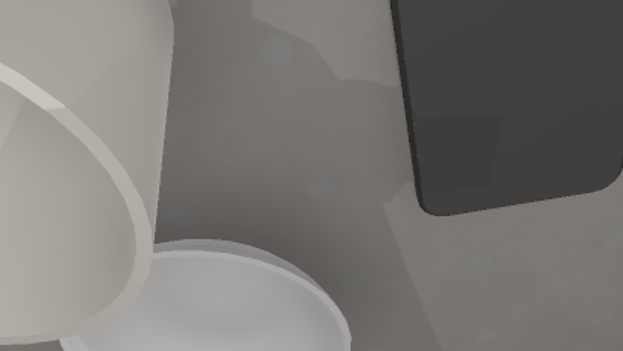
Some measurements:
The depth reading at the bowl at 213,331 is two hundred sixty-two millimetres.
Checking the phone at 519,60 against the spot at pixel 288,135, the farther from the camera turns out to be the spot at pixel 288,135.
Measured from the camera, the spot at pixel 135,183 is ninety-eight millimetres away.
